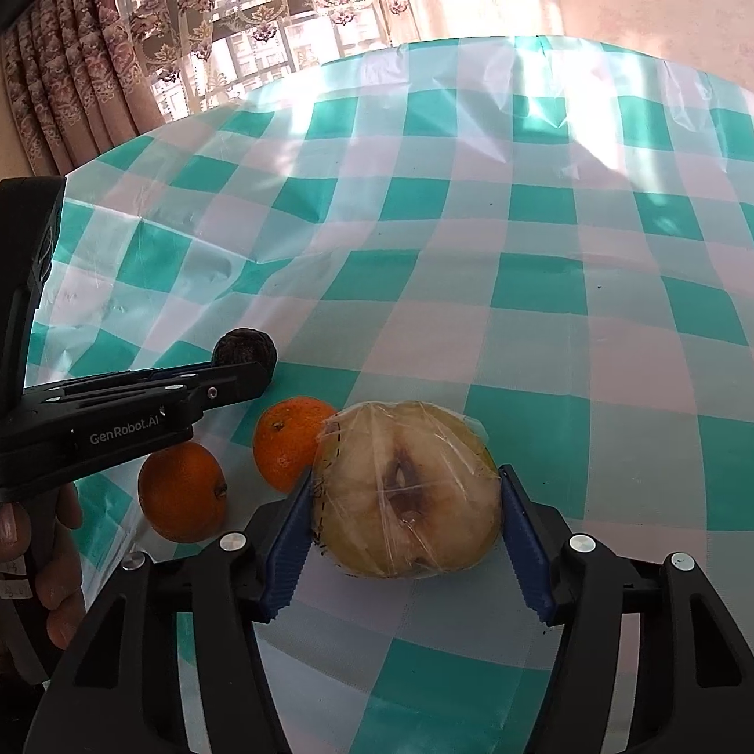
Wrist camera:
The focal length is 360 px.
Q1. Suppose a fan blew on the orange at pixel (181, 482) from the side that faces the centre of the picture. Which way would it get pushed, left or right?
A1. Left

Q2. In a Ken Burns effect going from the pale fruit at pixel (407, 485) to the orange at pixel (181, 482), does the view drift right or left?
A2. Left

